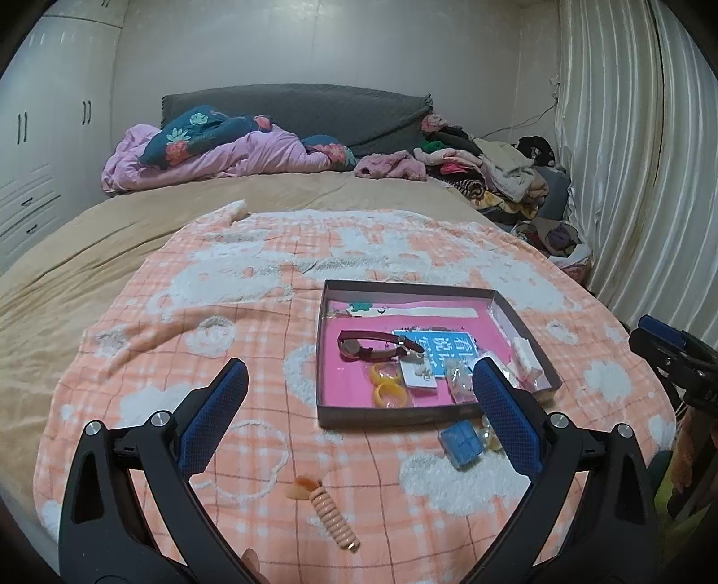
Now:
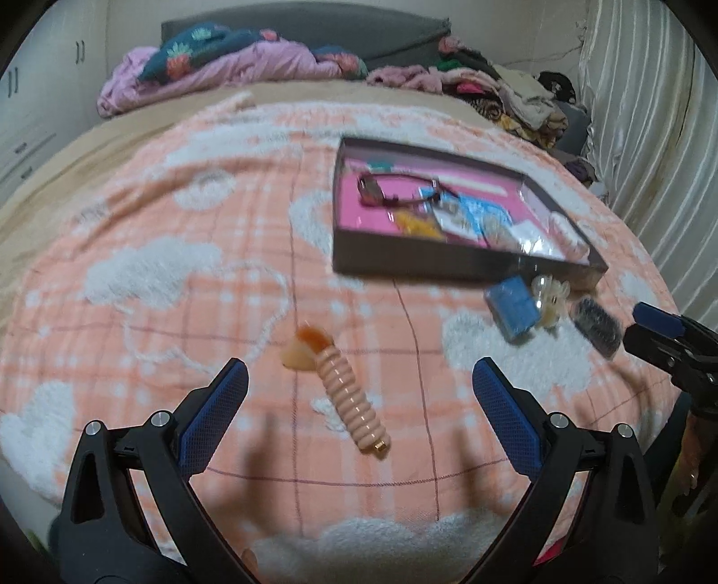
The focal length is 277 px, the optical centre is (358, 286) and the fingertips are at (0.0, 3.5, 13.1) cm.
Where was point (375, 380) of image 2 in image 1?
[349, 505]
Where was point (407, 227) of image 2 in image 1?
[377, 386]
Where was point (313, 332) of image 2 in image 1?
[307, 480]
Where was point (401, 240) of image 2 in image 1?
[370, 409]
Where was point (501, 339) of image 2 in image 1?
[450, 467]
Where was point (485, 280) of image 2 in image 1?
[440, 422]
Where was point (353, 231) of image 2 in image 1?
[333, 406]
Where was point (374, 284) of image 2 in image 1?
[350, 436]
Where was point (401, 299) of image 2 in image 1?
[370, 447]
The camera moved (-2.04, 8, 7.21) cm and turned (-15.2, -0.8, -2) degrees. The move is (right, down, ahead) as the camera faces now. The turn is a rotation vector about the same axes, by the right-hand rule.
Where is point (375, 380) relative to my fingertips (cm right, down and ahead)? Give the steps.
Same point in image 1: (349, 505)
Lens distortion: too large to triangulate
Estimated depth ≈ 15.7 cm
Right of the camera ≈ 1.0 cm
Down from the camera ≈ 5.6 cm
Offset = (right, down, depth) - fingertips = (1.0, 5.6, 15.7) - (0.0, 3.5, 13.1) = (1.0, 2.1, 2.6) cm
Is that point where the fingertips would close? no
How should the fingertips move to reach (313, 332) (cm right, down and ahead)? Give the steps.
Same point in image 1: (307, 480)
Lens distortion: too large to triangulate
Estimated depth ≈ 15.1 cm
Right of the camera = (x - centre x) · depth / focal length = (313 - 358) · 15.1 / 277 = -2.5 cm
Down from the camera = (y - centre y) · depth / focal length = (332 - 286) · 15.1 / 277 = 2.5 cm
Offset = (right, down, depth) - fingertips = (-2.5, 2.5, 15.1) - (0.0, 3.5, 13.1) = (-2.5, -1.0, 2.0) cm
Is that point where the fingertips would close? no
